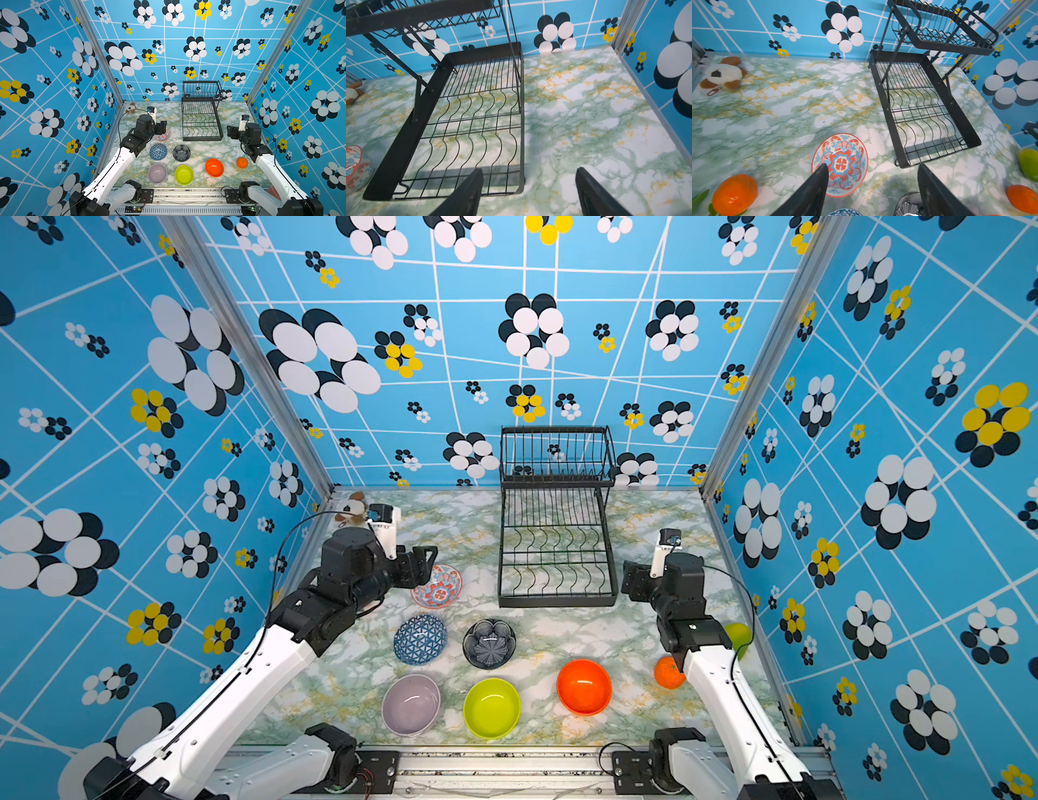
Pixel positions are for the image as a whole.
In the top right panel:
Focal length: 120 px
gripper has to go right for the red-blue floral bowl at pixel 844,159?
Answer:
No
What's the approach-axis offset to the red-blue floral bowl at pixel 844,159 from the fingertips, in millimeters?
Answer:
159 mm
